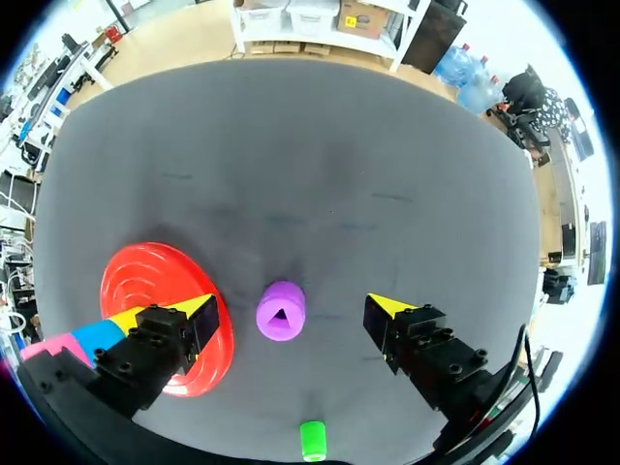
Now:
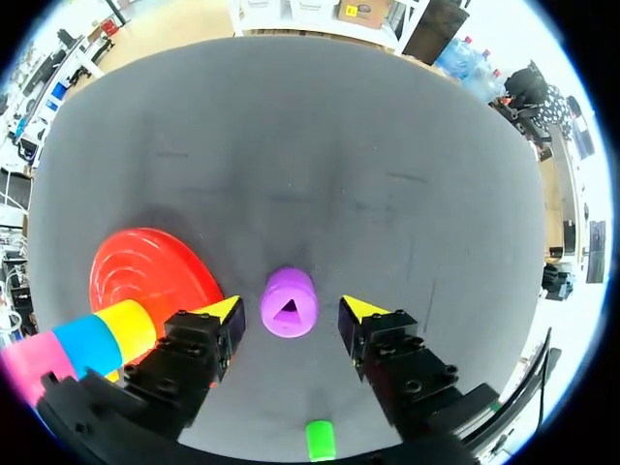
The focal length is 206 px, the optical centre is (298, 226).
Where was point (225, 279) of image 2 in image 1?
[226, 290]
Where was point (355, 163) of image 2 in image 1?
[345, 184]
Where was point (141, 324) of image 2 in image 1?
hidden
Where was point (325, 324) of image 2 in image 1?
[317, 331]
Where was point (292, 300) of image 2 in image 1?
[282, 309]
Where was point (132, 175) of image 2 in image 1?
[139, 192]
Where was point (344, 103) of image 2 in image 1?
[337, 124]
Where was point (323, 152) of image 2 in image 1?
[315, 174]
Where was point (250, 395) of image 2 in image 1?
[248, 396]
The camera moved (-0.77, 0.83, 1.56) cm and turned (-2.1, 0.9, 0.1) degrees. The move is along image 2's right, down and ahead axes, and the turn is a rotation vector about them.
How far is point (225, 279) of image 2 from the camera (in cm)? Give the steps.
Match in image 1: (226, 290)
Lens distortion: small
Without the rotation = (226, 290) rotated by (2.1, -0.9, -0.1) degrees = (223, 282)
Parallax in y = 282 - 279 = 3 px, too small to triangulate
Depth ≈ 15.0 cm
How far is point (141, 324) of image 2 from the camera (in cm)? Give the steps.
Match in image 1: hidden, so can't triangulate
Depth ≈ 11.4 cm
